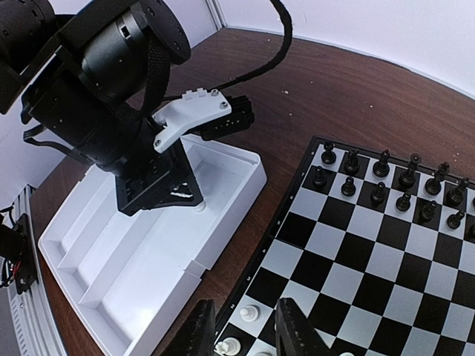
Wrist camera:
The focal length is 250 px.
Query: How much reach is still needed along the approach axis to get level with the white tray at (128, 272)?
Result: 14.9 centimeters
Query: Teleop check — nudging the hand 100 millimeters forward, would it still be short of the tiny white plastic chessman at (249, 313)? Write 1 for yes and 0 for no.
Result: 0
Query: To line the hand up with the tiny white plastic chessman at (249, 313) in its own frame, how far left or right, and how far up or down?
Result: 0.6 centimeters right, 11.0 centimeters down
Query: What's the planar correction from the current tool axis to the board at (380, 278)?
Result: 12.5 centimeters right, 7.5 centimeters down
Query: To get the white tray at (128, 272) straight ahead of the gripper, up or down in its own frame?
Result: down
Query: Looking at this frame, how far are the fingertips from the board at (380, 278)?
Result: 16.5 centimeters
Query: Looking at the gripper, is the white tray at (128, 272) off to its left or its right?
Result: left
